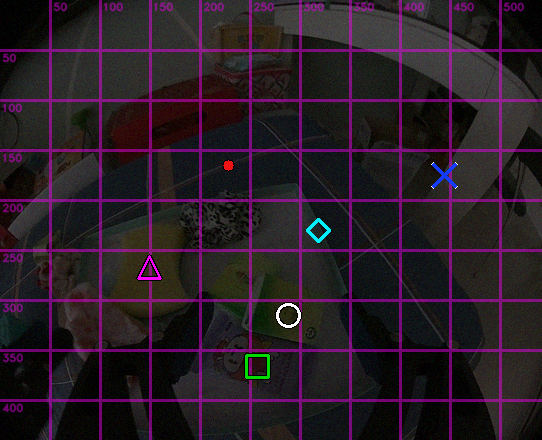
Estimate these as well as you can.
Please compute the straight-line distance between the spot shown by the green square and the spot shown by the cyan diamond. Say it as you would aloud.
Fourteen centimetres.
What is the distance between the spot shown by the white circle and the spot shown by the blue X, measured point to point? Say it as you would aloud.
Thirty-seven centimetres.
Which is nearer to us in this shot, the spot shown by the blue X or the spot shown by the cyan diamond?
The spot shown by the cyan diamond.
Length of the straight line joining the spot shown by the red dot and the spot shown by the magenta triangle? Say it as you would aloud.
Twenty centimetres.
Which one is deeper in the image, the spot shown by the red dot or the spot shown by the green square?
The spot shown by the red dot.
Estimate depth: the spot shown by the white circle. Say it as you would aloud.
Sixteen centimetres.
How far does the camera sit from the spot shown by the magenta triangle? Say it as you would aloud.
Seventeen centimetres.
